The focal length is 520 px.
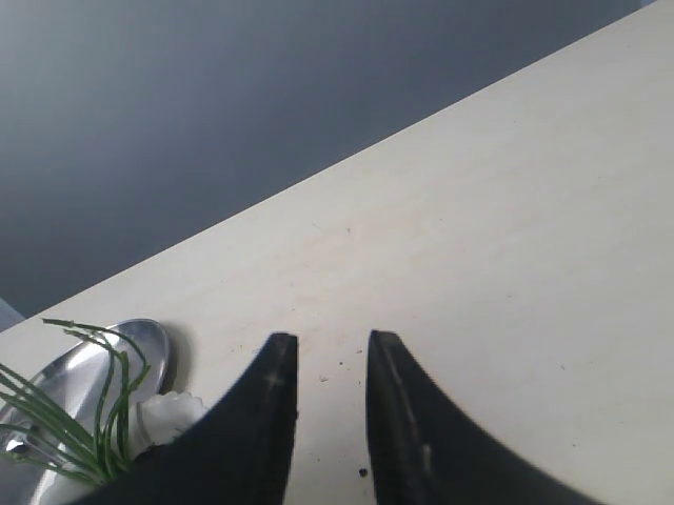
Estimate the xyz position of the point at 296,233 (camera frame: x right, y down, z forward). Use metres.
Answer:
(-0.044, 0.005, 0.583)

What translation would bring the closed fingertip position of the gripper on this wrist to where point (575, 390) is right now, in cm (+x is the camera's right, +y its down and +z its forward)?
(13.2, 5.8, 16.8)

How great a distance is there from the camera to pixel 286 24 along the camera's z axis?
0.74m

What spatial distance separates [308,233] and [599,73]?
0.34 meters

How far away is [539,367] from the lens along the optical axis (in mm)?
309

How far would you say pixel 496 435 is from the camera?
290 mm

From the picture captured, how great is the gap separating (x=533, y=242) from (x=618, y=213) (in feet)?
0.20

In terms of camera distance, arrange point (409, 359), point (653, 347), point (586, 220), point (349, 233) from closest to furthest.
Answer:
point (409, 359) → point (653, 347) → point (586, 220) → point (349, 233)

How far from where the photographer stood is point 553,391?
293 mm

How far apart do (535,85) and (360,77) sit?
0.934 feet

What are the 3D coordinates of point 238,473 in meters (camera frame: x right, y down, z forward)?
(-0.012, 0.030, 0.065)

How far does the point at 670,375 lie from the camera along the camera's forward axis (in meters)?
0.27

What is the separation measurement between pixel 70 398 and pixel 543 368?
0.46m

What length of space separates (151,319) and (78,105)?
0.41m

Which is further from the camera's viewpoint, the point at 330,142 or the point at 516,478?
the point at 330,142

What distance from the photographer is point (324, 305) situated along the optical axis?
45.5cm

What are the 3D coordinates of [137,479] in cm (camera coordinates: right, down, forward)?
(-2.4, 3.0, 6.3)

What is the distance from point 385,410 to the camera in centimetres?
9.3

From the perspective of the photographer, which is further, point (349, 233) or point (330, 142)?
point (330, 142)

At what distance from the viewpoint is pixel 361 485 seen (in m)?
0.30

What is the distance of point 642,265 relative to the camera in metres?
0.33

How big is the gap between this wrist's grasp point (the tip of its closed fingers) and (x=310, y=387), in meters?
0.28

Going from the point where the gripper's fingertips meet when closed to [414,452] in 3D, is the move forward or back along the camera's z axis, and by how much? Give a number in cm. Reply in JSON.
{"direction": "back", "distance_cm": 4.9}

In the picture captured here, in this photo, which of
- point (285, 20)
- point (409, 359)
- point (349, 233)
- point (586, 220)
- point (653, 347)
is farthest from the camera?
point (285, 20)

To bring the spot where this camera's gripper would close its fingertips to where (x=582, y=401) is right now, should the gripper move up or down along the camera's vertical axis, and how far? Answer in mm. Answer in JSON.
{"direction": "down", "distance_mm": 61}

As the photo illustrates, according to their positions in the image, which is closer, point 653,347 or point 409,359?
point 409,359

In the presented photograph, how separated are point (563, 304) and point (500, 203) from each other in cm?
13.4
